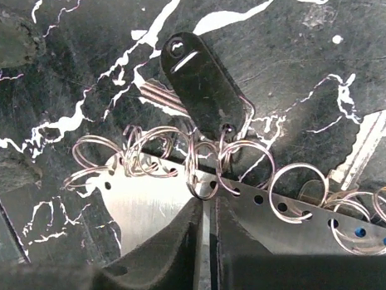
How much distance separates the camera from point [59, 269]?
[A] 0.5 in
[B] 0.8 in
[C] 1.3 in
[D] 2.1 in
[C] 1.3 in

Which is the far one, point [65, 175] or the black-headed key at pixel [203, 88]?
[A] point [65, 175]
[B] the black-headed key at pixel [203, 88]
[A] point [65, 175]

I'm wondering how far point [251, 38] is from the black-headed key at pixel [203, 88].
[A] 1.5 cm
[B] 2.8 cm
[B] 2.8 cm

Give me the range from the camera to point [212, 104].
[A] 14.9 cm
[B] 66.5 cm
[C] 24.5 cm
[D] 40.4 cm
[A] 14.9 cm

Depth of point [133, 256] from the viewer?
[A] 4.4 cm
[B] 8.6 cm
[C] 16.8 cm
[B] 8.6 cm

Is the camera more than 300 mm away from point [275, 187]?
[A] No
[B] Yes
[A] No

